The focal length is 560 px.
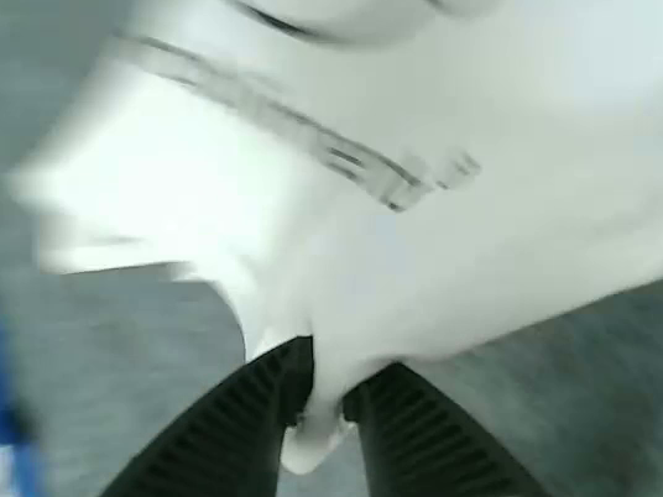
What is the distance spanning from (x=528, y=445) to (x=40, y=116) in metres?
0.237

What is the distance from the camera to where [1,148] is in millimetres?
232

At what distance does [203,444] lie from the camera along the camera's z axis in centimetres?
9.6

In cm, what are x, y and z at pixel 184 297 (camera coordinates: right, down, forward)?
(-6.1, 2.0, 23.8)

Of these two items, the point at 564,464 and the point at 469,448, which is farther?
the point at 564,464

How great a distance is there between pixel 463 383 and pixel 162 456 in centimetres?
15.8

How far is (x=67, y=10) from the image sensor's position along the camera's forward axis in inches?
8.40

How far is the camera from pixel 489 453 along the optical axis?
92 mm

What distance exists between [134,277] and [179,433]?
0.152 meters

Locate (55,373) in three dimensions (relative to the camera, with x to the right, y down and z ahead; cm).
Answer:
(-12.2, 5.6, 25.4)

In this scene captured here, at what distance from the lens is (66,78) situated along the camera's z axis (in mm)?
221

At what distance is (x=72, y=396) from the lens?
25.7 cm

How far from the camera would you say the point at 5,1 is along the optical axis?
216 mm

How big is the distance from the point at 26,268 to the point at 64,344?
0.036 meters

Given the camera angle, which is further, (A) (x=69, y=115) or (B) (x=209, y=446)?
(A) (x=69, y=115)

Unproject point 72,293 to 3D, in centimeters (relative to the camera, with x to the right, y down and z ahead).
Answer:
(-11.0, 1.9, 24.3)

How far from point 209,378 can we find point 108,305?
5.3 cm

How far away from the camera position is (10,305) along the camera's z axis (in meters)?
0.248

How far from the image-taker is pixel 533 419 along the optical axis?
0.745ft

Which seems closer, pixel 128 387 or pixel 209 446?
pixel 209 446
